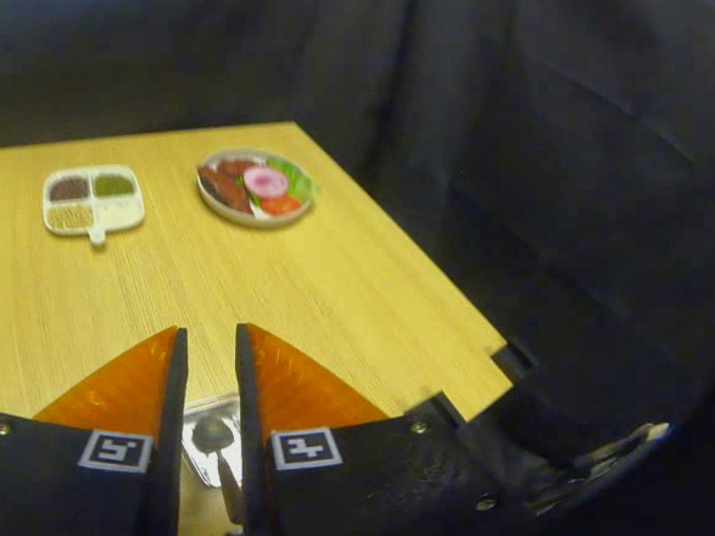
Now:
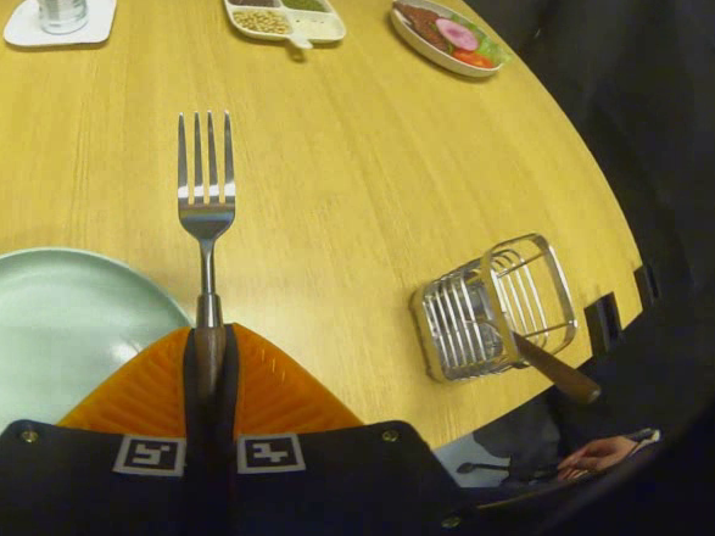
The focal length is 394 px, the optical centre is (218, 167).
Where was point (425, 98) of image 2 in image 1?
[212, 262]
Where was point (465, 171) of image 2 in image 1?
[242, 324]
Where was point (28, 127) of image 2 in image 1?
out of view
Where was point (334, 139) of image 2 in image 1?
[116, 317]
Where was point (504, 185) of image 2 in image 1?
[288, 328]
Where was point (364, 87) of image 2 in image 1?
[152, 264]
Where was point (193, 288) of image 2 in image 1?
hidden
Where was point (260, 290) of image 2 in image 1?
hidden
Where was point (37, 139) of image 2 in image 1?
out of view
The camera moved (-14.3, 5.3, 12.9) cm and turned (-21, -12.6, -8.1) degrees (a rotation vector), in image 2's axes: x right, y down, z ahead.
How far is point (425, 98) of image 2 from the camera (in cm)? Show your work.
Same point in image 1: (212, 262)
Lens distortion: too large to triangulate
Depth by eye: about 41.5 cm
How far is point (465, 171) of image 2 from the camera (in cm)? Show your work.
Same point in image 1: (242, 324)
Lens distortion: too large to triangulate
Depth by eye: about 34.8 cm
